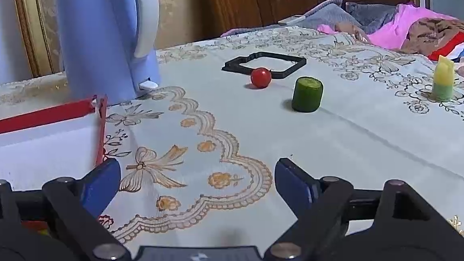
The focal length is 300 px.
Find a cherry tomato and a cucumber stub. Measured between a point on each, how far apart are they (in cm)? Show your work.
Cherry tomato: at (260, 77), depth ≈ 39.1 cm
Cucumber stub: at (307, 94), depth ≈ 31.0 cm
Gap in the image plane ≈ 4.1 cm
Depth gap = 39.1 - 31.0 = 8.1 cm
Straight-line distance = sqrt(gap in the image plane^2 + depth gap^2) = sqrt(4.1^2 + 8.1^2) = 9.1 cm
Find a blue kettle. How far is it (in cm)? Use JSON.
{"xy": [107, 20], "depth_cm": 38.4}
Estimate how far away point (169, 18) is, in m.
1.08
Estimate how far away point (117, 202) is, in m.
0.22
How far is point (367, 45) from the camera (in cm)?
52.1
